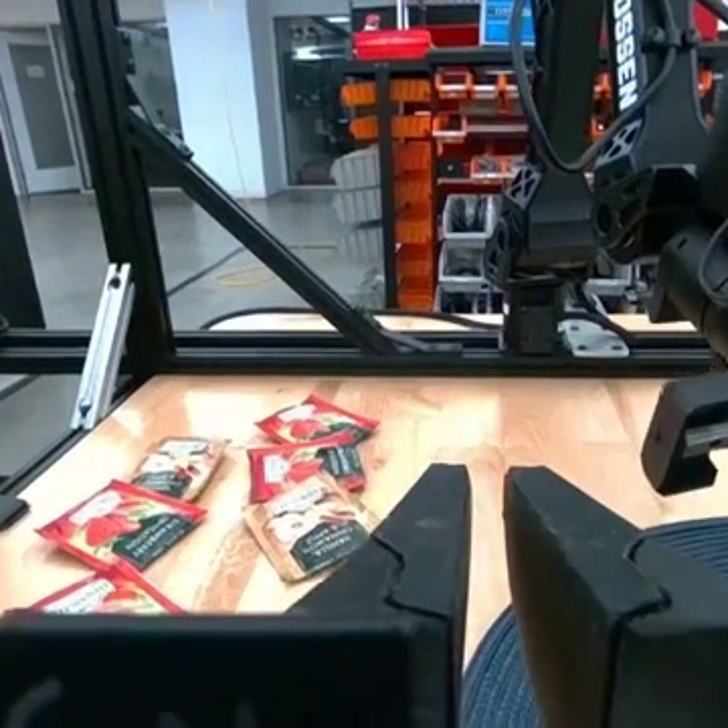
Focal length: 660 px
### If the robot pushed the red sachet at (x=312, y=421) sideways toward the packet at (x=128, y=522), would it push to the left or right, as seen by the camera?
Left.

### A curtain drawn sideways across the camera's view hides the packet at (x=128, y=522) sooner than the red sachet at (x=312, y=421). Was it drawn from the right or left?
Left.

